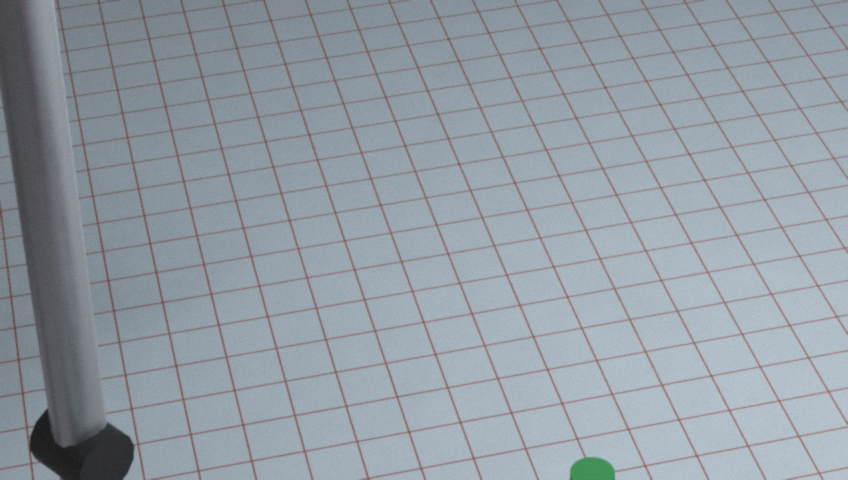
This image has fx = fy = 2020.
[INFO] distance from camera to pixel <787, 109>: 198 cm.
[INFO] distance camera to pixel <771, 465>: 160 cm.
[INFO] viewer distance to pixel <518, 233>: 184 cm.
[INFO] spatial distance pixel <70, 85> to pixel <278, 445>: 58 cm.
[INFO] pixel <278, 445>/pixel <70, 85> closer to camera: Pixel <278, 445>.
[INFO] depth of pixel <691, 381>: 168 cm.
[INFO] range pixel <787, 109> to pixel <691, 381>: 41 cm.
[INFO] pixel <756, 173> depth value: 190 cm.
